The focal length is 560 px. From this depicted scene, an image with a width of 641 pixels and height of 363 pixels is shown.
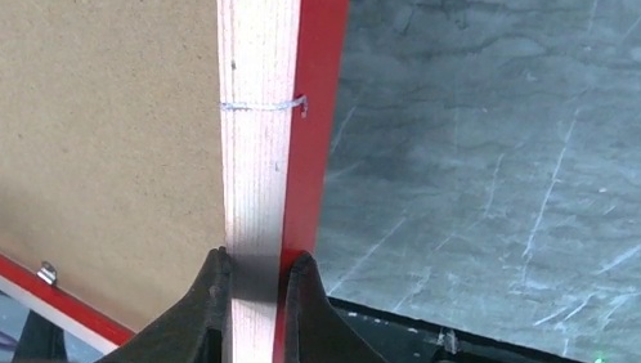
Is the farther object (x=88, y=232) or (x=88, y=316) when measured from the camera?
(x=88, y=316)

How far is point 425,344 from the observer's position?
0.36 m

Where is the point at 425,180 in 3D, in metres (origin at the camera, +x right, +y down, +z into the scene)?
(0.048, 0.000, 0.260)

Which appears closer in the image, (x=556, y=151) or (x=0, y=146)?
(x=0, y=146)

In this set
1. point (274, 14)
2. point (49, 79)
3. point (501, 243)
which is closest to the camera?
point (274, 14)

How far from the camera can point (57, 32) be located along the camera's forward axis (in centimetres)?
14.2

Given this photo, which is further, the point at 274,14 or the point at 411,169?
the point at 411,169

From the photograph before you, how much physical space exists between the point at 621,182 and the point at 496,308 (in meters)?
0.11

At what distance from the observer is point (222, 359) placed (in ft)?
0.25

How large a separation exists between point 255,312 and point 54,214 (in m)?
0.13

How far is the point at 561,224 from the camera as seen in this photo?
25.7 cm

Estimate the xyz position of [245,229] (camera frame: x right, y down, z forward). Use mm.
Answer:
(-17, 11, 121)

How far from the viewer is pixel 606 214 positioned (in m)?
0.25

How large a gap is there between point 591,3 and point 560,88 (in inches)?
1.31

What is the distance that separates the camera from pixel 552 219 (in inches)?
10.08

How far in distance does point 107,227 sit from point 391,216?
145 millimetres

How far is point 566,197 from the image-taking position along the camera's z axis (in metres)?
0.24

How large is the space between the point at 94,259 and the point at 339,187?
12.2cm

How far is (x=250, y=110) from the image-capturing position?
10.2 cm

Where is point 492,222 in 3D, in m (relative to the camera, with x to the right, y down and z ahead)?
(0.080, 0.019, 0.267)

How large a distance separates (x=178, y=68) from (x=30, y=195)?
108 mm

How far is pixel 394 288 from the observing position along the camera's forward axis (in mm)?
325

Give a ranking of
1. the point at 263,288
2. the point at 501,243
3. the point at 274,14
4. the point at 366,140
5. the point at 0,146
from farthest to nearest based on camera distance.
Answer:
the point at 501,243 → the point at 366,140 → the point at 0,146 → the point at 263,288 → the point at 274,14
